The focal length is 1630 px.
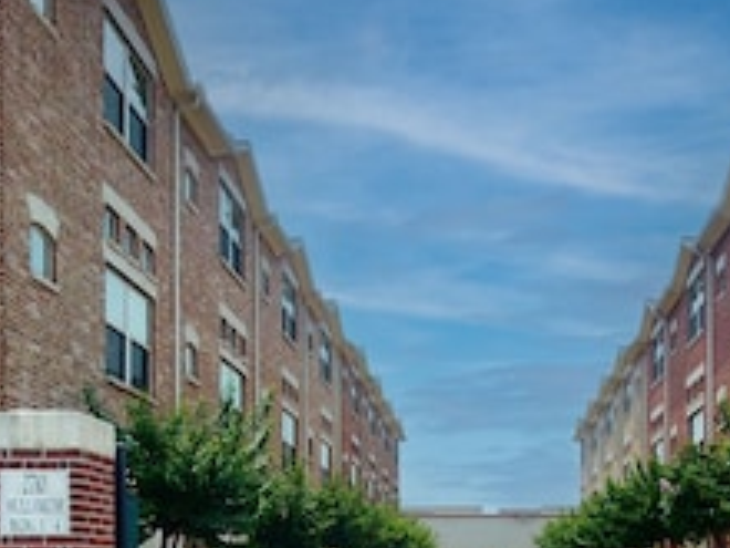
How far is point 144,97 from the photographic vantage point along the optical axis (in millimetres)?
26928

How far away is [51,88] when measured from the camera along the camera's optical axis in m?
20.7

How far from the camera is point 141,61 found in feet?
86.8

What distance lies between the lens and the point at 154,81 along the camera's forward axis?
27563 millimetres

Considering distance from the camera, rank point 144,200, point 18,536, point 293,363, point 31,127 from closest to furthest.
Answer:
point 18,536 → point 31,127 → point 144,200 → point 293,363

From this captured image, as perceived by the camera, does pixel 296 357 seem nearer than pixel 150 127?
No

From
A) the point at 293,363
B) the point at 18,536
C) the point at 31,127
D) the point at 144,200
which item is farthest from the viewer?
the point at 293,363

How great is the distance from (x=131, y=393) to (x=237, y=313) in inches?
461

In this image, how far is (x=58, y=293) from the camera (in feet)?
68.3

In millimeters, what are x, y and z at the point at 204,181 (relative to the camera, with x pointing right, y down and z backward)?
(-3164, -1837, -32451)

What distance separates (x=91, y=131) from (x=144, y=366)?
206 inches

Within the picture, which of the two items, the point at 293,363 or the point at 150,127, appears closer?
the point at 150,127

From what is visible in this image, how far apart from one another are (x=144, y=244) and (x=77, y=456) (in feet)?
45.3

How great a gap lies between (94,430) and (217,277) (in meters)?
20.1

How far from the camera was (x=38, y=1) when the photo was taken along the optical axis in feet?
66.8

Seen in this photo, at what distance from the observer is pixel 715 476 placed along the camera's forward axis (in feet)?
82.5

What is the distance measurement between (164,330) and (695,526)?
1262cm

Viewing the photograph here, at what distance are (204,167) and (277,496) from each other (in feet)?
25.1

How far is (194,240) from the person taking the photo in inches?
1226

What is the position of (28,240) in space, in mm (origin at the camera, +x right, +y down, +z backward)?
(-3954, -392, -19469)

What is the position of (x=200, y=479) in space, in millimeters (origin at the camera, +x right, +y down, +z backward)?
(-2081, 2620, -20945)

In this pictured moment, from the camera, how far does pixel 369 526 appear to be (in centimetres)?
4481

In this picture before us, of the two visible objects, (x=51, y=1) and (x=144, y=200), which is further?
(x=144, y=200)
